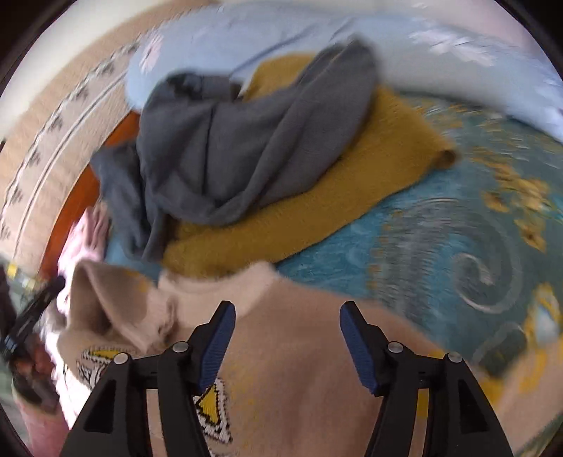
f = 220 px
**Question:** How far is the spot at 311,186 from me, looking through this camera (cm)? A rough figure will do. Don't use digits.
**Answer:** twenty-one centimetres

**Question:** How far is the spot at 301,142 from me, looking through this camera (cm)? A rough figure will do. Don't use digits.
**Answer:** nineteen centimetres

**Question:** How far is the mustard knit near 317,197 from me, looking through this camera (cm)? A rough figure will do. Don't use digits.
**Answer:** twenty centimetres

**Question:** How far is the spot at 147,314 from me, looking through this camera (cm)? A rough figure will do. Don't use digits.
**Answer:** nineteen centimetres

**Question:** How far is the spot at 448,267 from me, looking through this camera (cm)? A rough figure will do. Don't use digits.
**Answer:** fourteen centimetres

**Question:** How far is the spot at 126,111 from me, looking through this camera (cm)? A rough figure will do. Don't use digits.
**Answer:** sixty centimetres

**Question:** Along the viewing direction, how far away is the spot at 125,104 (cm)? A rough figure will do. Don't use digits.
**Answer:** fifty-eight centimetres

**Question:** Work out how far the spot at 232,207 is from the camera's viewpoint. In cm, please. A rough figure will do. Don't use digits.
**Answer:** twenty centimetres

